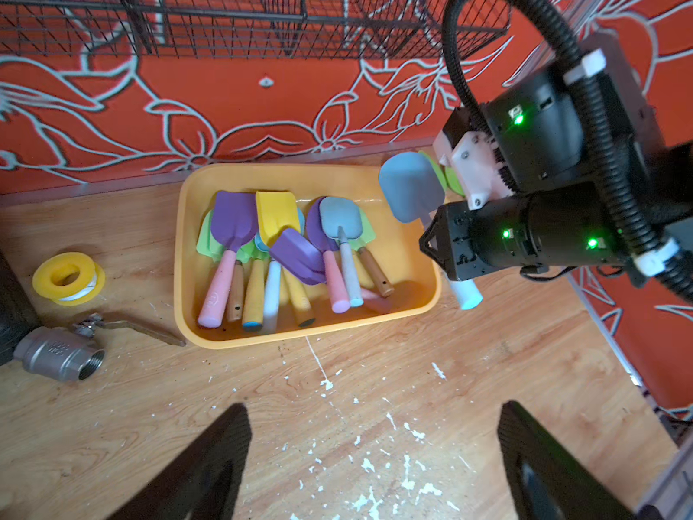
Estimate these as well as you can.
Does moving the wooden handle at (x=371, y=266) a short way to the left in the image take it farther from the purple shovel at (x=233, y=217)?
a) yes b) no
b
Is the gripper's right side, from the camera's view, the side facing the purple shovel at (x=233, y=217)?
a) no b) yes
a
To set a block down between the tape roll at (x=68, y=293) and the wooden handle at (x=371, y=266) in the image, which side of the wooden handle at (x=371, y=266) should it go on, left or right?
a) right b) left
b
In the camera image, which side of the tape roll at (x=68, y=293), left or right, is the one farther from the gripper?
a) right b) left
b
